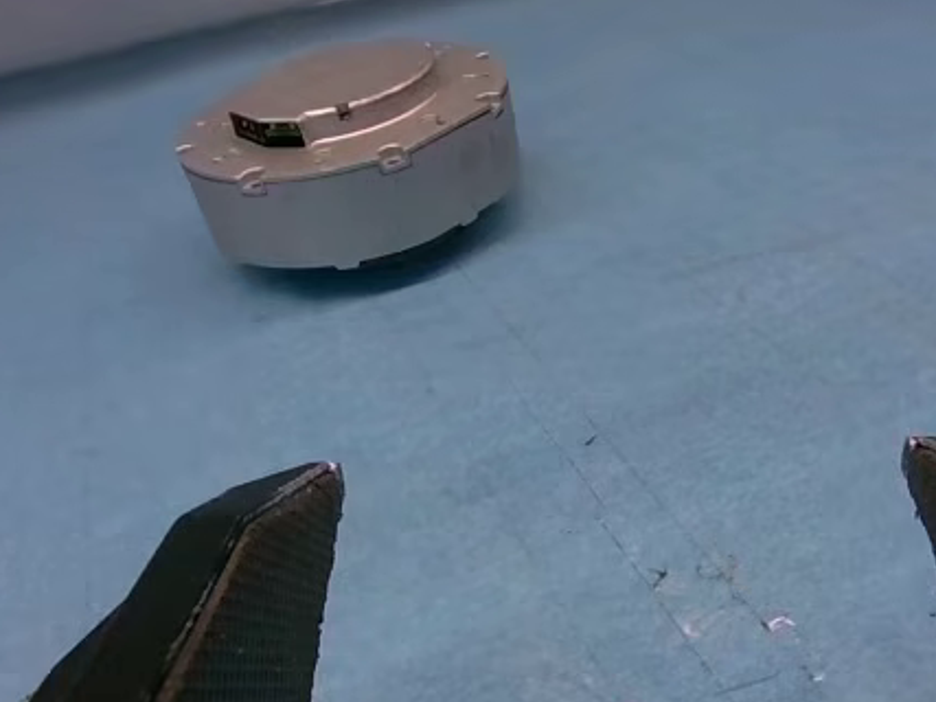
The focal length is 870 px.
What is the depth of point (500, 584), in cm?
17.1
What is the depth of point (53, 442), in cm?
22.7
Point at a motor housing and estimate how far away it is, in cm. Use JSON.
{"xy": [349, 154], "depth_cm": 23.8}
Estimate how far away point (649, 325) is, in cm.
22.9
